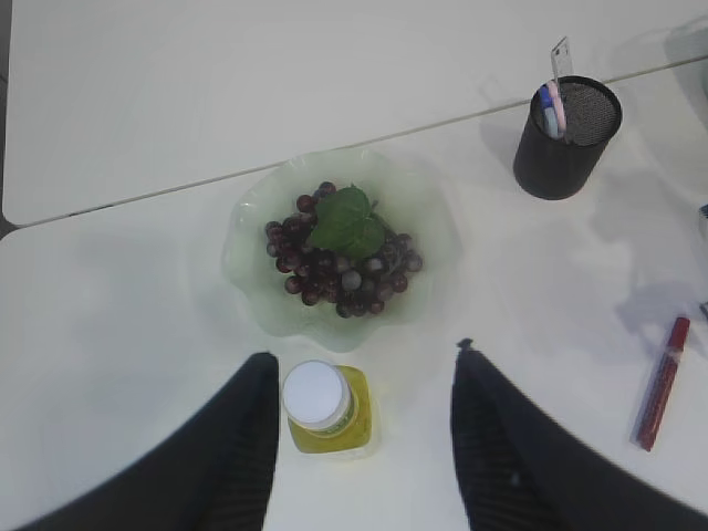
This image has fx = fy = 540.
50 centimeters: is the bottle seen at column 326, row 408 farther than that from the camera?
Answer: no
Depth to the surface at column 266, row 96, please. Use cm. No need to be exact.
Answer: 70 centimeters
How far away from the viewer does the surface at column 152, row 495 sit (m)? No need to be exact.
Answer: 0.07 meters
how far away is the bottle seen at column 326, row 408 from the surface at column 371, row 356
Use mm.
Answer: 219 millimeters
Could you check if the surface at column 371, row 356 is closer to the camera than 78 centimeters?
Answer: yes
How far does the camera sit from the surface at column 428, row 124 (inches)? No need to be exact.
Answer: 26 inches
